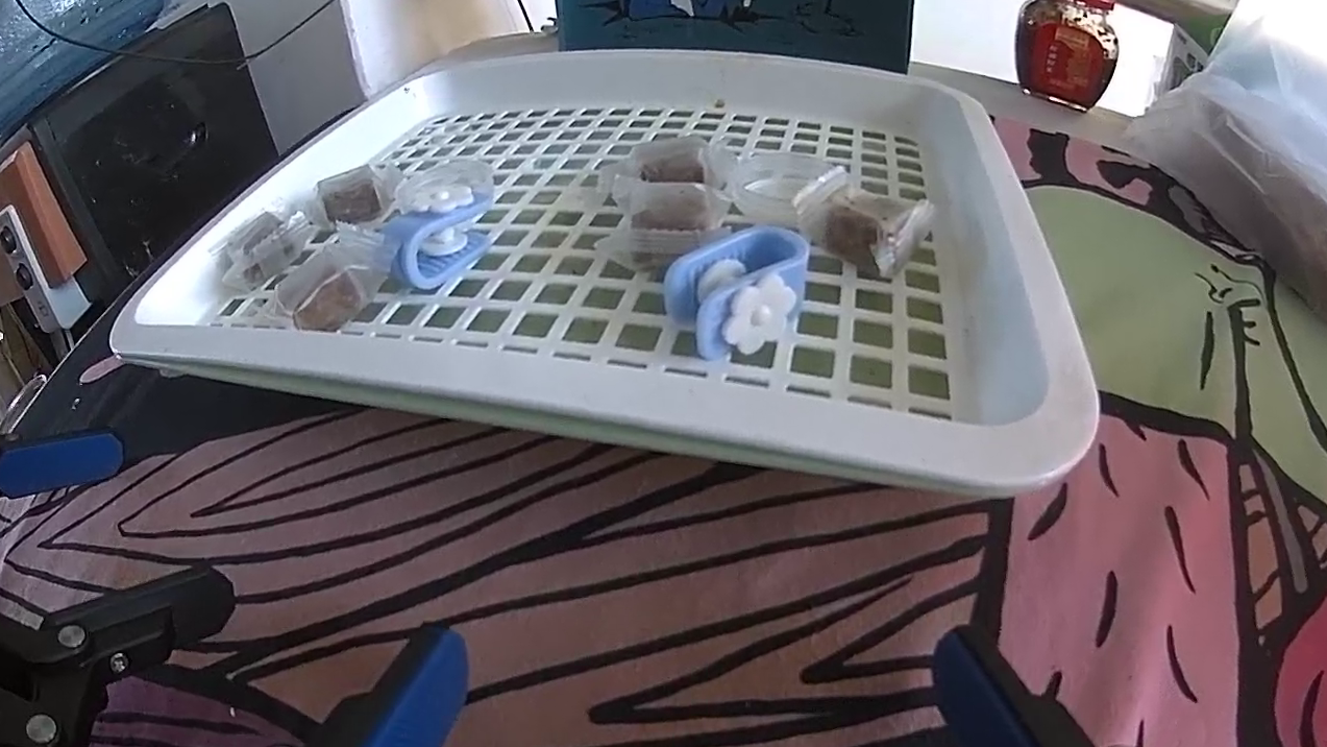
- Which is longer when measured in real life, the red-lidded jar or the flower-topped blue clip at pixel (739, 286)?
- The red-lidded jar.
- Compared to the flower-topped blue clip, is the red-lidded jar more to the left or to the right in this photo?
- Right.
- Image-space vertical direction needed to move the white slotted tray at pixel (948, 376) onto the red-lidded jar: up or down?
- Up.
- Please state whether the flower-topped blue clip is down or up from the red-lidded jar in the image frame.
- Down.
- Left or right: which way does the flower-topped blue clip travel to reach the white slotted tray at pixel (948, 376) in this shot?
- Right.
